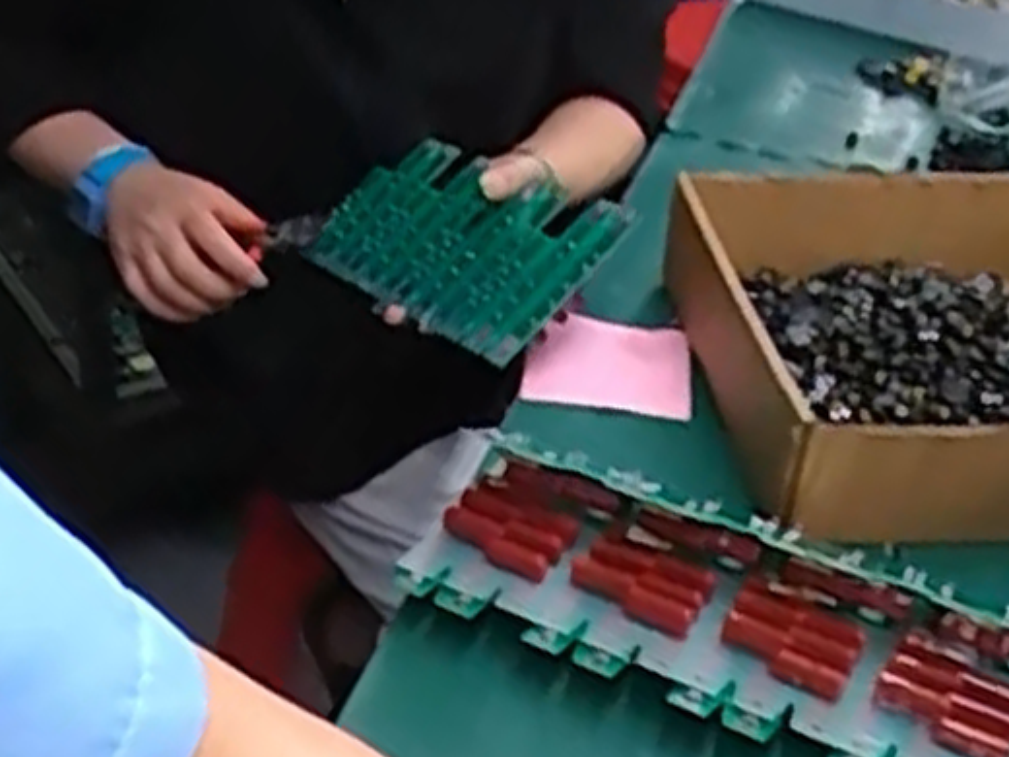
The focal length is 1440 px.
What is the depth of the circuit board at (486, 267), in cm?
80.7
